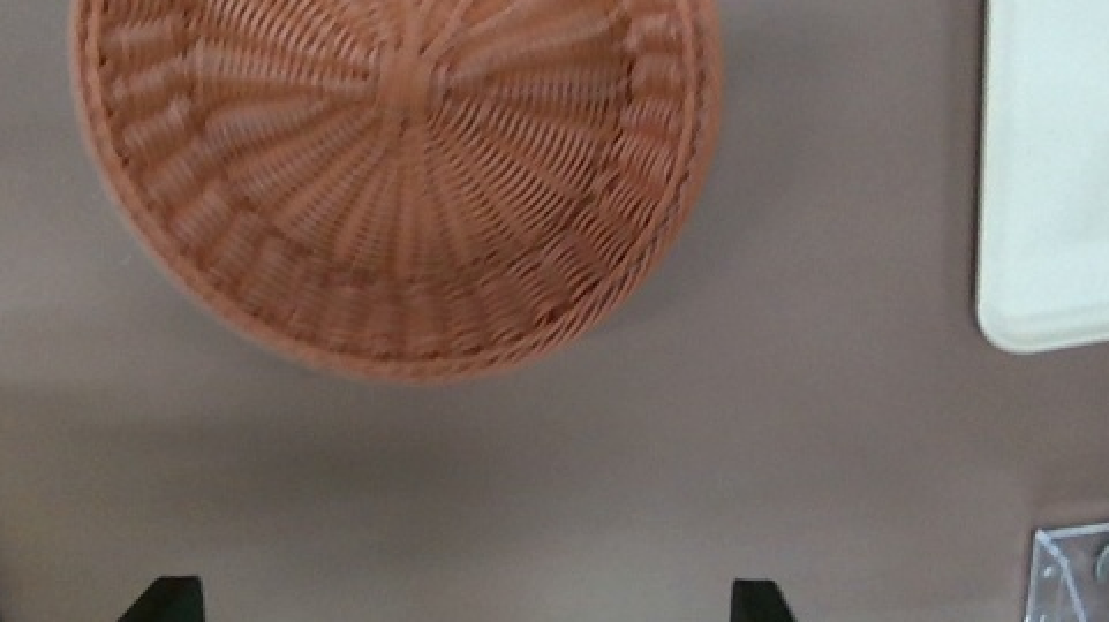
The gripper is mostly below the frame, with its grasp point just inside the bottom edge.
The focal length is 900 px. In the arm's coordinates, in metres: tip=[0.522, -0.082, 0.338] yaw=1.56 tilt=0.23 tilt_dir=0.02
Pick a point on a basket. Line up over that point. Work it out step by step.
Basket: at (397, 67)
Spot straight below the gripper: (508, 163)
Gap right in the image ≈ -0.054 m
Gap up in the image ≈ 0.049 m
Image right, in the arm's axes = (cos(yaw), sin(yaw)) = (cos(1.56), sin(1.56)) = (0.011, 1.000)
Image up, in the arm's axes = (-sin(yaw), cos(yaw)) = (-1.000, 0.011)
Move = gap right * image right + gap up * image up = -0.054 * (0.011, 1.000) + 0.049 * (-1.000, 0.011) = (-0.050, -0.053) m
Target = tip + move = (0.522, -0.082) + (-0.050, -0.053) = (0.472, -0.135) m
Length of the move = sqrt((-0.050)^2 + (-0.053)^2) = 0.073 m
Lined up before moving (within 0.02 m)? 0.073 >= 0.02, so no
